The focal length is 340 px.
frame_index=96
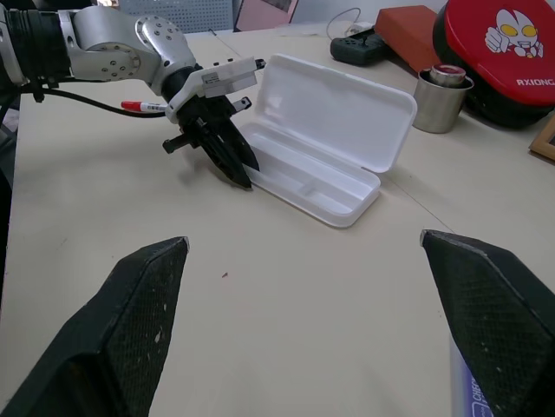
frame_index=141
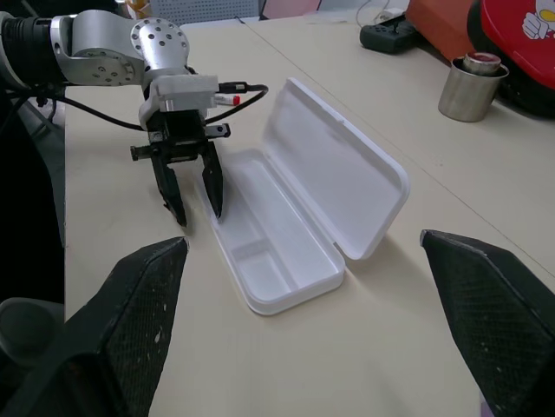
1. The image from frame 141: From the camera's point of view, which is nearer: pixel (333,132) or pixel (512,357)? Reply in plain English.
Pixel (512,357) is in front.
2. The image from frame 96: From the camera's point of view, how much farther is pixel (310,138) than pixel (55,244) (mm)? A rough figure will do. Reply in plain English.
Approximately 144 mm.
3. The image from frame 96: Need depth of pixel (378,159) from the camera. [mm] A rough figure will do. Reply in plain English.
Close to 415 mm.
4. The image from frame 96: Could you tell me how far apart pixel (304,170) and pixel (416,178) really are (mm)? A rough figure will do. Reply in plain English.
Best guess: 146 mm.
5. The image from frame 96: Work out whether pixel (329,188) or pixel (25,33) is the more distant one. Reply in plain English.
Pixel (329,188) lies farther out.
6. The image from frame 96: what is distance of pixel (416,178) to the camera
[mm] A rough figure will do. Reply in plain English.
440 mm.
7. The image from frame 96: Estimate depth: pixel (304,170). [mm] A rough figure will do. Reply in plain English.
Somewhere near 420 mm.
